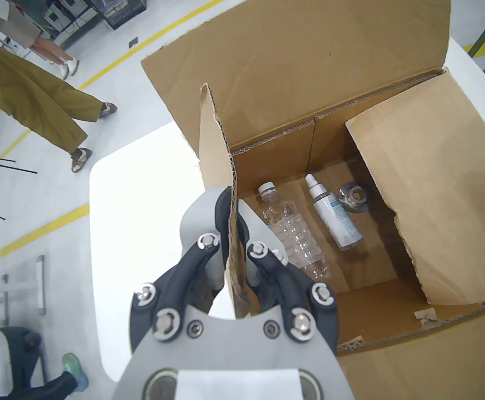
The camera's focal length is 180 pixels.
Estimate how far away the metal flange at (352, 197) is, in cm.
31.6
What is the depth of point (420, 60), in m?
0.170
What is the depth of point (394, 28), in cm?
15.5
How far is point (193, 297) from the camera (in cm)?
7.4
